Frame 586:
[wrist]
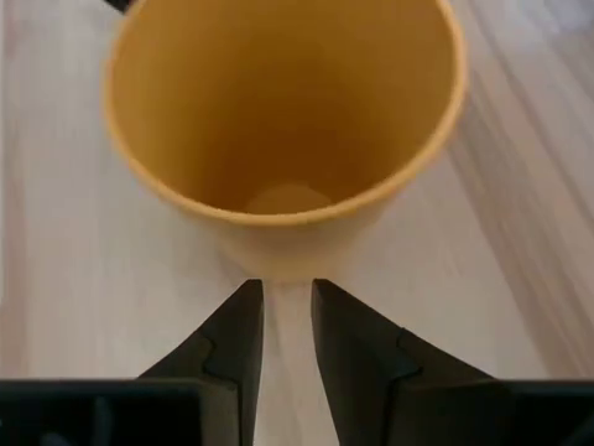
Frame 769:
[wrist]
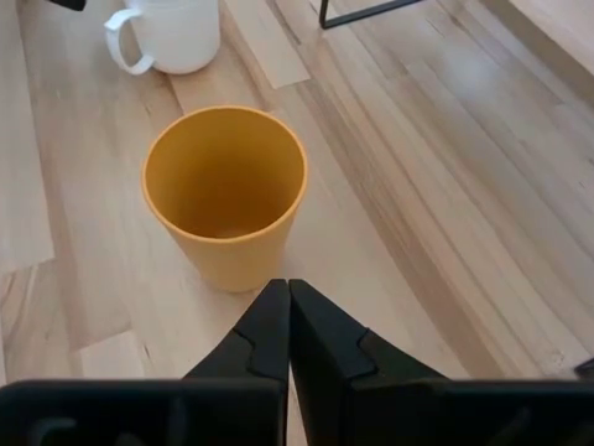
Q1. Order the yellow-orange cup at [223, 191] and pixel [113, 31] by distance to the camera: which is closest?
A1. yellow-orange cup at [223, 191]

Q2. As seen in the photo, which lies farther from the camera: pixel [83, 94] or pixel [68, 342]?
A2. pixel [83, 94]

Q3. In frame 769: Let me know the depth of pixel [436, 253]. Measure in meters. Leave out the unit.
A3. 0.333

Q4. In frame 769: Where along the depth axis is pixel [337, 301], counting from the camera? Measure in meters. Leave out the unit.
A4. 0.306

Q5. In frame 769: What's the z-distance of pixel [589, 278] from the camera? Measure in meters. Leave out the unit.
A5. 0.336

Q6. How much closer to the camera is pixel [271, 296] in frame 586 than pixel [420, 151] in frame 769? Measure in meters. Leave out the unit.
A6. 0.183

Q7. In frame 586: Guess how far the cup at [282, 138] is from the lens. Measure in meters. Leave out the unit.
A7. 0.170

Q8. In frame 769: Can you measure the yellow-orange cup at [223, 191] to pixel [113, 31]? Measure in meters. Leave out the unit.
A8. 0.182

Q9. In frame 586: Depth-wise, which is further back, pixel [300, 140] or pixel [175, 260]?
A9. pixel [175, 260]

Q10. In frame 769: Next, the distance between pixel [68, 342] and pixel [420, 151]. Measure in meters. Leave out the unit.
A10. 0.334

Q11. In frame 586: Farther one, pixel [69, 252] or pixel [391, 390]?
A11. pixel [69, 252]

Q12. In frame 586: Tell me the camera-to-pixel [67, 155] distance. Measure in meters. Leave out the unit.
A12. 0.227

